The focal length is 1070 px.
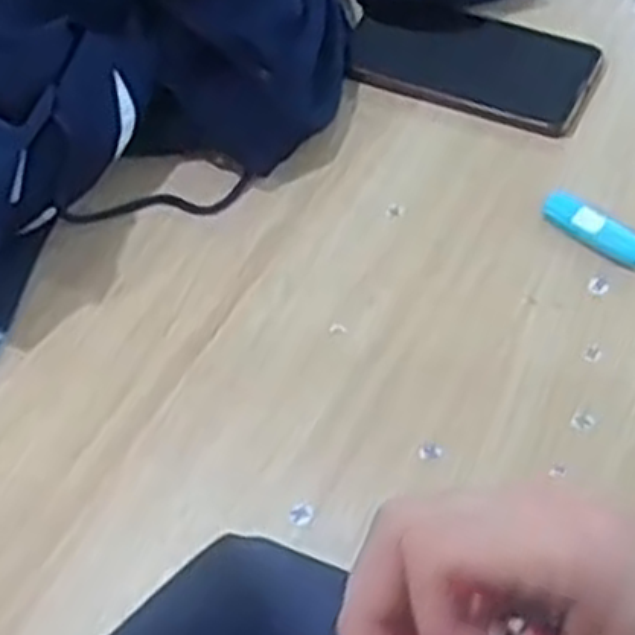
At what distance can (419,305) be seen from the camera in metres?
0.60

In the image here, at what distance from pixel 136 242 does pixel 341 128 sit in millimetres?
147

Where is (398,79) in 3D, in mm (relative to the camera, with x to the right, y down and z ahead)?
(52, -155, 685)

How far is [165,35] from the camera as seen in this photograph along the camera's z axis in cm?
66.6

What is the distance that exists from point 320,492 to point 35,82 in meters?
0.28

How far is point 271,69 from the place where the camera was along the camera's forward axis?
63.5cm

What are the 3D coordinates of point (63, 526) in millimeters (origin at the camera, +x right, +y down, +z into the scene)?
(-127, 104, 577)

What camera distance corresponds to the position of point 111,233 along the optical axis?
0.66 meters

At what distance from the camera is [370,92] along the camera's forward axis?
0.69 m

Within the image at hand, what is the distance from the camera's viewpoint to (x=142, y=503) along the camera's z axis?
0.57 m

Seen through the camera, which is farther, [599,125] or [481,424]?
[599,125]

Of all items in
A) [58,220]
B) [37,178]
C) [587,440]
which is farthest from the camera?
[58,220]

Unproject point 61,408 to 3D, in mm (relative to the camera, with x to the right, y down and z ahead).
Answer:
(-137, 47, 609)

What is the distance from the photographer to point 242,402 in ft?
1.93

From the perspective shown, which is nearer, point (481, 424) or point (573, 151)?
point (481, 424)

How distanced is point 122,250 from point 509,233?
0.23 meters

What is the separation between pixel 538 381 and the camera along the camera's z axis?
560mm

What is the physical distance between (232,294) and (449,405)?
0.14 metres

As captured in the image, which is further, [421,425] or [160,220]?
[160,220]

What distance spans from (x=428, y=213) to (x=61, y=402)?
23.1 centimetres

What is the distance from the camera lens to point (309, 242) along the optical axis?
2.056 feet

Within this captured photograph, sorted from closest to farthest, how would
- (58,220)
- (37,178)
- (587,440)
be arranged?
(587,440) < (37,178) < (58,220)

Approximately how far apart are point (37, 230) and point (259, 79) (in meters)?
0.16
